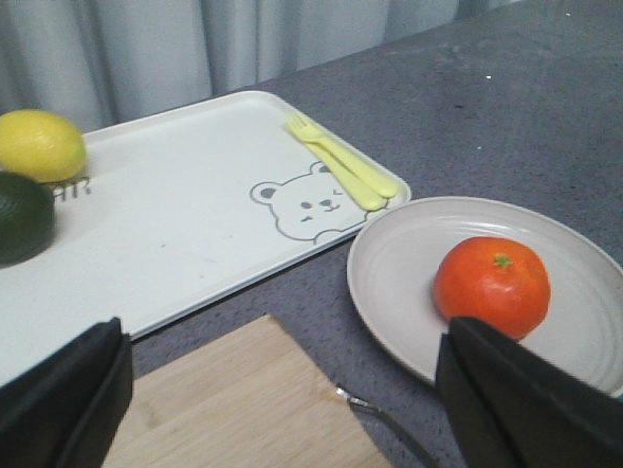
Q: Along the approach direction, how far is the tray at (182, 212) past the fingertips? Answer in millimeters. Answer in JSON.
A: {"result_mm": 329}
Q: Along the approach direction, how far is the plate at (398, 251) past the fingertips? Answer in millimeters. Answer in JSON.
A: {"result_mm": 287}
